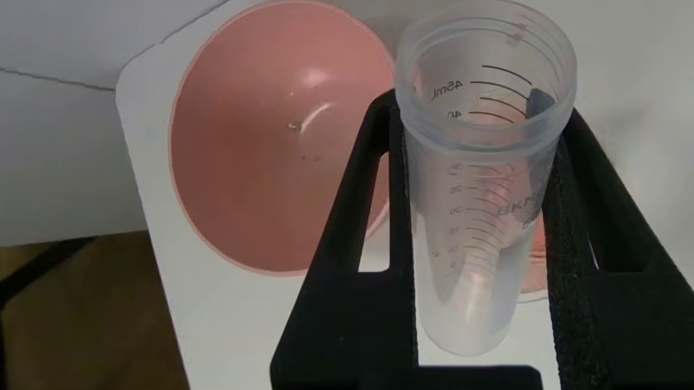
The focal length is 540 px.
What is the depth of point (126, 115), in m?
0.425
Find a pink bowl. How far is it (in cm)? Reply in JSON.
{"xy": [291, 69], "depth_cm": 34.2}
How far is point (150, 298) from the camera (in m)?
1.348
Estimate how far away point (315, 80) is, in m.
0.350
